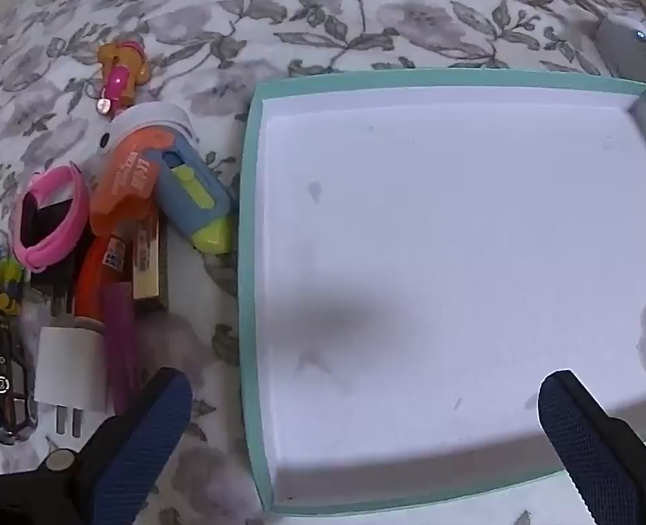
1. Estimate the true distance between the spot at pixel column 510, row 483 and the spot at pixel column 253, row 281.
5.9in
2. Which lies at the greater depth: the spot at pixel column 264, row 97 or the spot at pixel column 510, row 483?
the spot at pixel column 264, row 97
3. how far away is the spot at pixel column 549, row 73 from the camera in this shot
9.1in
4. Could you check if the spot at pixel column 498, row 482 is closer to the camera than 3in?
no
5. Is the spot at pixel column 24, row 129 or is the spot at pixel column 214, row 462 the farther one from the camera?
the spot at pixel column 24, row 129
